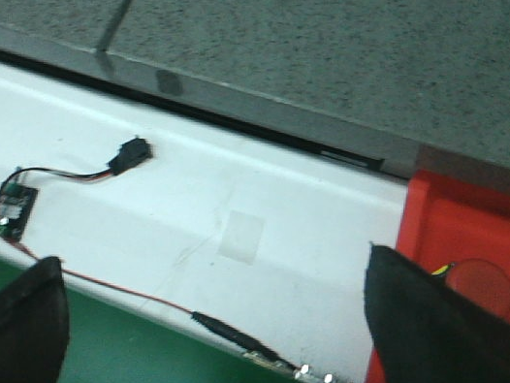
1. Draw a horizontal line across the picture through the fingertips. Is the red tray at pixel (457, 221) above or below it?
Above.
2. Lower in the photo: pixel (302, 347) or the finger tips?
Pixel (302, 347).
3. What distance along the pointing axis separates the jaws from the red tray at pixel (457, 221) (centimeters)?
24.2 cm.
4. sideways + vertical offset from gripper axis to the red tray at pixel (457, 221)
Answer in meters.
Right by 0.190 m; down by 0.110 m.
